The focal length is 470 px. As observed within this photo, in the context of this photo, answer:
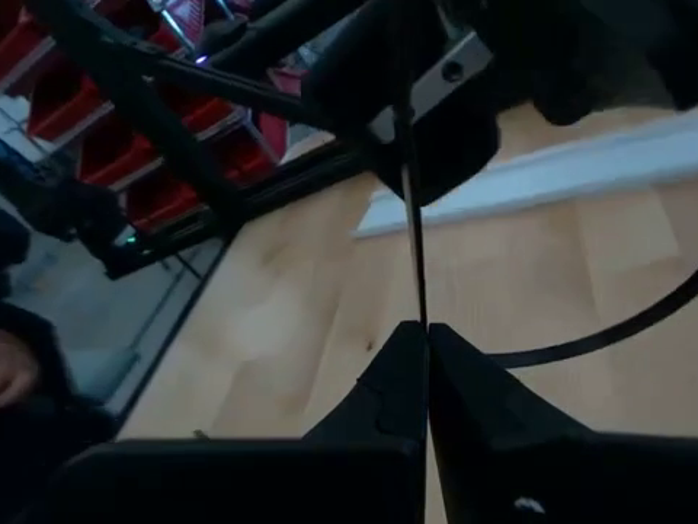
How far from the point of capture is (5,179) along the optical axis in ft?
1.935

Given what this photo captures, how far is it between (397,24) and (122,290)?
253.8 cm

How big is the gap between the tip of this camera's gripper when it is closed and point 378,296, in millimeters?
228

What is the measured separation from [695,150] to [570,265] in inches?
3.83

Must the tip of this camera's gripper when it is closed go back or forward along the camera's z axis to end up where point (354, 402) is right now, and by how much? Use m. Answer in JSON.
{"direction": "back", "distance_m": 0.040}

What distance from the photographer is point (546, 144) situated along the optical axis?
1.112ft

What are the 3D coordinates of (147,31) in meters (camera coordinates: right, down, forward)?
(-0.698, -0.802, 1.675)

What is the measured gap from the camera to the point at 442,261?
0.322 meters

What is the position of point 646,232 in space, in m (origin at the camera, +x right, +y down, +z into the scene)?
(0.157, -0.016, 0.240)

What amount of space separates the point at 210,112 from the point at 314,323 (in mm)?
1691

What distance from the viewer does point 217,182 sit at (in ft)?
1.795

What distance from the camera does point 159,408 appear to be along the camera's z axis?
40.5 cm

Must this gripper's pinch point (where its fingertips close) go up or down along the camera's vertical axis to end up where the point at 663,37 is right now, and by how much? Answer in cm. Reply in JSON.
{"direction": "up", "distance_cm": 5.6}

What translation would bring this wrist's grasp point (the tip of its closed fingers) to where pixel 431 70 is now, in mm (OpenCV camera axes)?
(10, -81, 44)

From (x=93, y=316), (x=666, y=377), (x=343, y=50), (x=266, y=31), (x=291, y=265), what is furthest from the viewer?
(x=93, y=316)

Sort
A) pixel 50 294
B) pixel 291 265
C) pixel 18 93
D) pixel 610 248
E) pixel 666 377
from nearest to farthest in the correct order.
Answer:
pixel 666 377
pixel 610 248
pixel 291 265
pixel 18 93
pixel 50 294

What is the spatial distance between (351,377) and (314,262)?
0.148m

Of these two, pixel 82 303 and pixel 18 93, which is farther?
pixel 82 303

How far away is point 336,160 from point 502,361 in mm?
320

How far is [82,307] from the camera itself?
2566 millimetres

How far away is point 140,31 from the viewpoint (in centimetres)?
168.0

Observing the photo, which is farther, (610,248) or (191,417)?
(191,417)

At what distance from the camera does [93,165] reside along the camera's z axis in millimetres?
2099

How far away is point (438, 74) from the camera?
0.496 feet

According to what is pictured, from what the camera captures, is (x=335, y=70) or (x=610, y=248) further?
(x=610, y=248)

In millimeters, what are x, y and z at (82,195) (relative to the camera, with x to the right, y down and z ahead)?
(-351, -87, 641)

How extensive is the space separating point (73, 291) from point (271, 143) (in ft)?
5.442
